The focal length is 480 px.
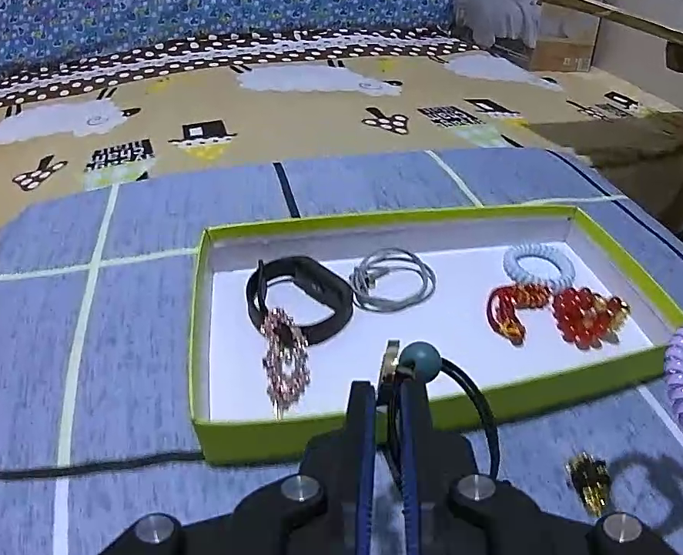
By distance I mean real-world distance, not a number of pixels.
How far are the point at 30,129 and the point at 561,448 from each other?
3.119ft

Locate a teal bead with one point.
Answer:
(419, 360)

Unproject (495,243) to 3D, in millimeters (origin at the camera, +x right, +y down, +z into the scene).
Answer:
(114, -25, 340)

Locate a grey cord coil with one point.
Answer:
(393,279)

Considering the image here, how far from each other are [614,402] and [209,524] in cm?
23.1

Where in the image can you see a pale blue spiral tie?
(537, 266)

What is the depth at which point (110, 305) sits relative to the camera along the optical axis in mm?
280

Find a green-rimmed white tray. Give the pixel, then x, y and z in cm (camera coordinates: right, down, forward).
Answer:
(614,368), at (14.2, 4.9, 21.6)

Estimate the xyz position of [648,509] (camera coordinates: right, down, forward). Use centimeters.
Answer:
(14.4, 11.3, 17.2)

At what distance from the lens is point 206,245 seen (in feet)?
0.955

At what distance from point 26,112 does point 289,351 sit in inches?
37.95

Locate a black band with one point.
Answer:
[299,299]

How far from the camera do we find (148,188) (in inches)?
15.75

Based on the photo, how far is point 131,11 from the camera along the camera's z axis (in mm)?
1078

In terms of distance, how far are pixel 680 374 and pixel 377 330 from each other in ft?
0.549

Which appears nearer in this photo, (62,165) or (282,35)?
(62,165)

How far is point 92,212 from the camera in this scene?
1.212ft

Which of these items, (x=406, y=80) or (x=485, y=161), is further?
(x=406, y=80)

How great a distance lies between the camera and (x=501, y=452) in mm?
205

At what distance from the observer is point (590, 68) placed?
126.7cm

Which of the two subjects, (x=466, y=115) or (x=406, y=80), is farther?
(x=406, y=80)

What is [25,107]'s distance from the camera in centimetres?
83.6
